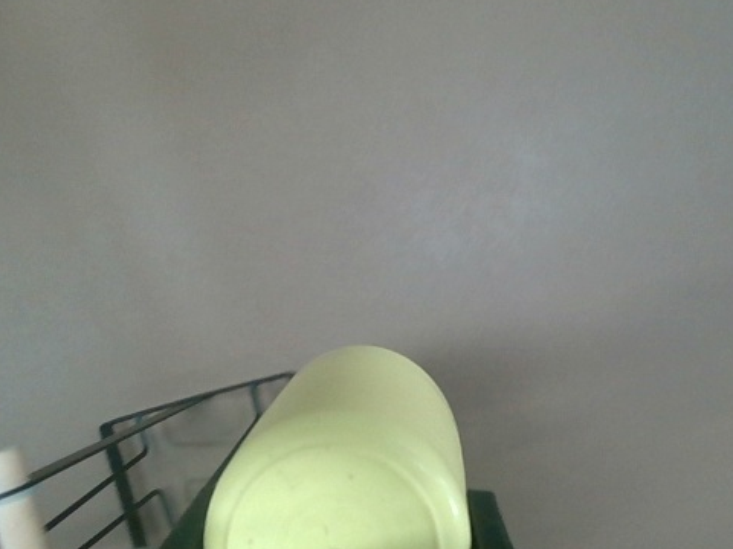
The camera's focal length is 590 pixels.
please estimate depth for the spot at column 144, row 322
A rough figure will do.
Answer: 38 centimetres
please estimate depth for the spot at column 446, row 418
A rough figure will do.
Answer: 16 centimetres
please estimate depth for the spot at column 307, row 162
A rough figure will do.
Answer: 37 centimetres
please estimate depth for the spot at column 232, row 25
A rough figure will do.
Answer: 38 centimetres
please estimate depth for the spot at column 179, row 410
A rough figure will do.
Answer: 37 centimetres
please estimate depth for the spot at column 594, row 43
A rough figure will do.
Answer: 35 centimetres
